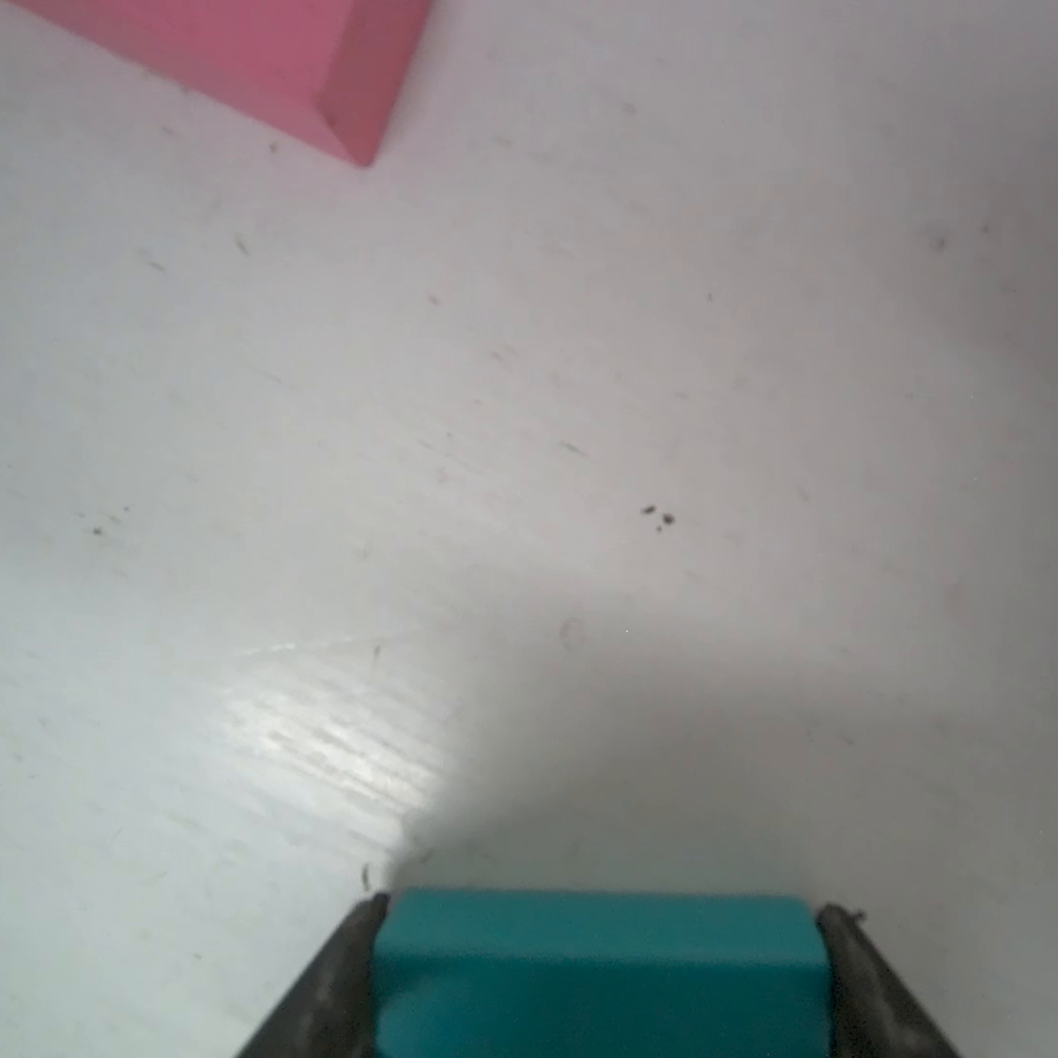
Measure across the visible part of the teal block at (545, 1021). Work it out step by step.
Real span ~ 5.5 cm
Opposite edges: (376, 1021), (829, 1021)
Span in pixels = 829 - 376 = 453 px
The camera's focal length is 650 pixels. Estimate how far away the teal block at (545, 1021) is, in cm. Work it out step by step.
Depth = focal length * real span / span in pixels = 650 * 5.5 / 453 = 7.9 cm
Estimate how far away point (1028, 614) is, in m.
0.09
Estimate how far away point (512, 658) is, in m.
0.09
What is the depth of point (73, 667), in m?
0.09
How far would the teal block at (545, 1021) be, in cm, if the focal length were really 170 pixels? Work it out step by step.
Depth = focal length * real span / span in pixels = 170 * 5.5 / 453 = 2.1 cm
